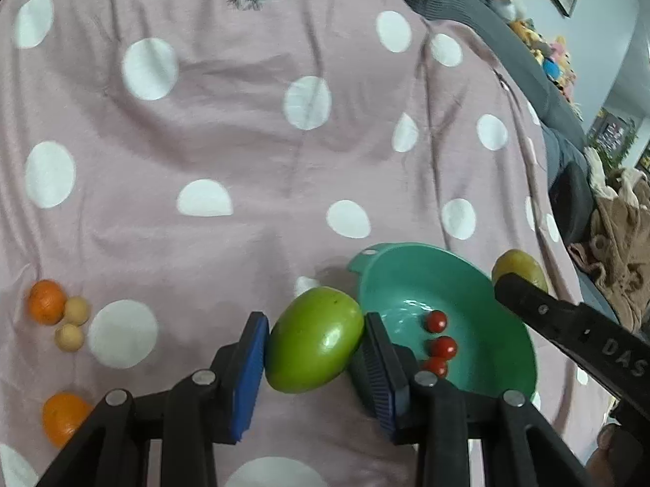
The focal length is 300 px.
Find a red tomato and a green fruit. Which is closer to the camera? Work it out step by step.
Red tomato: pixel (435, 320), depth ≈ 31.3 cm
Green fruit: pixel (316, 335), depth ≈ 10.0 cm
Depths: 10.0 < 31.3
Closer: green fruit
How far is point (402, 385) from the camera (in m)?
0.07
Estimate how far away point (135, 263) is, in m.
0.27
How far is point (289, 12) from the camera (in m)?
0.28
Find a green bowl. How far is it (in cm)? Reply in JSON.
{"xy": [405, 280], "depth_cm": 32.3}
